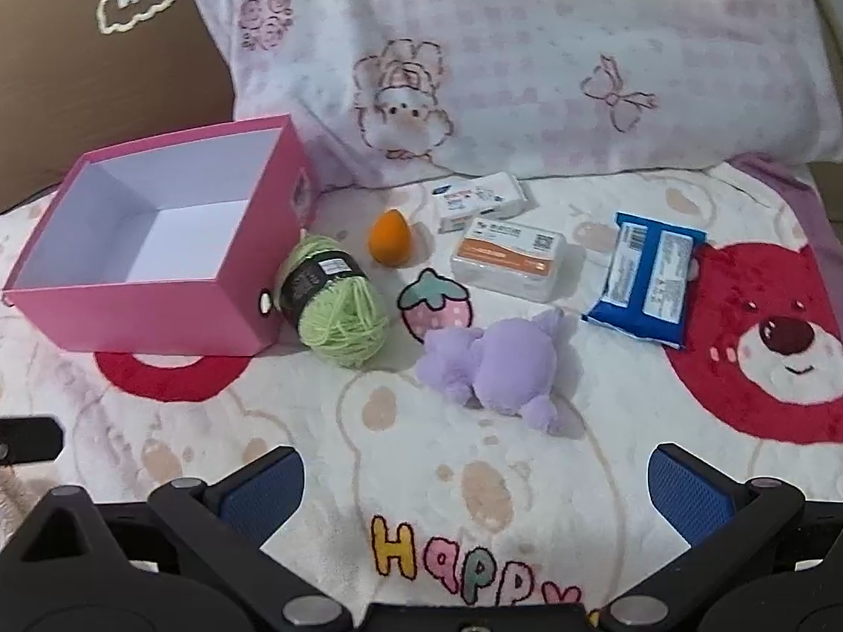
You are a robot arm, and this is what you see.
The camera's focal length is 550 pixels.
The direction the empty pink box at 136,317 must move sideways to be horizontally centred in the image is right.
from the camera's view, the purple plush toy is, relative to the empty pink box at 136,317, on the right.
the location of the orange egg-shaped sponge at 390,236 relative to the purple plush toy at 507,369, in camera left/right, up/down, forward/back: 9.7 cm left, 11.0 cm up and 9.2 cm forward
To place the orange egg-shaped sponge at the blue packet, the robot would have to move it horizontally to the right in the image.
